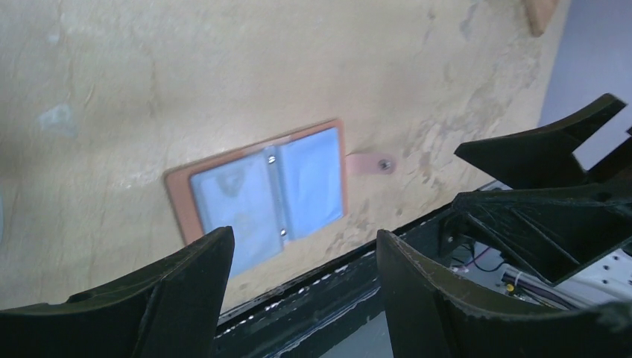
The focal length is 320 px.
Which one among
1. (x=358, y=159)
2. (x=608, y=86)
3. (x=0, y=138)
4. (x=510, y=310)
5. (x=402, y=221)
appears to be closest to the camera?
(x=510, y=310)

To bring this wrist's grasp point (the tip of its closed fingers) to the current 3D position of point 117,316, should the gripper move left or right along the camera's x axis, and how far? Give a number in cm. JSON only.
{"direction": "left", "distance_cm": 3.2}

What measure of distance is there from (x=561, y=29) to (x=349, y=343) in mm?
665

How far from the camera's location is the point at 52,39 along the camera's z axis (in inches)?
6.32

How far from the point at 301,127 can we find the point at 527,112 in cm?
52.6

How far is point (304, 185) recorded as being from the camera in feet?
0.942

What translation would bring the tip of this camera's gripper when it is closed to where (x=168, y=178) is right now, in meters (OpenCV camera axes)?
(-0.096, -0.026, 0.069)

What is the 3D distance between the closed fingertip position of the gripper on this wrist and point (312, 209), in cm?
15.6

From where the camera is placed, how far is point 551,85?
65.1cm

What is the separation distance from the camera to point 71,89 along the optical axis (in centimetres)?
17.1

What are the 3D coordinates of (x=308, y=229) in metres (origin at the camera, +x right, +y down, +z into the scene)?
(-0.012, 0.046, 0.310)

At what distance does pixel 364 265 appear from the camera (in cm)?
39.6

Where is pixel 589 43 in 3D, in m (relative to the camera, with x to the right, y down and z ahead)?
(0.501, -0.257, 0.591)

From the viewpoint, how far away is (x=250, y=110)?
24.2cm

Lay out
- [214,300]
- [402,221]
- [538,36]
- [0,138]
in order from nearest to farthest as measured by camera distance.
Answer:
[214,300]
[0,138]
[402,221]
[538,36]

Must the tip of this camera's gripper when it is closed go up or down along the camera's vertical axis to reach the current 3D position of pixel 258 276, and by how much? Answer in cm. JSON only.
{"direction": "down", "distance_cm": 6.3}

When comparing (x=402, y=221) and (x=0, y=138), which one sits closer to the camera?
(x=0, y=138)

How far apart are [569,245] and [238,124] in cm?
23.8

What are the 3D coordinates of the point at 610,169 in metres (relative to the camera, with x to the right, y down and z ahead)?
(0.217, -0.009, 0.237)

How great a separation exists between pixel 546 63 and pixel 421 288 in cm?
69.1

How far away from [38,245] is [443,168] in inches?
17.39

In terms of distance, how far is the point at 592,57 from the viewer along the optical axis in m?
0.592

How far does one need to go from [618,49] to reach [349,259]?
2.037ft

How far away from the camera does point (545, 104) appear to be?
667 millimetres

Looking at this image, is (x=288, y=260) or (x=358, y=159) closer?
(x=288, y=260)

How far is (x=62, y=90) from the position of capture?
6.64 inches

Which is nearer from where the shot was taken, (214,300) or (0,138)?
(214,300)
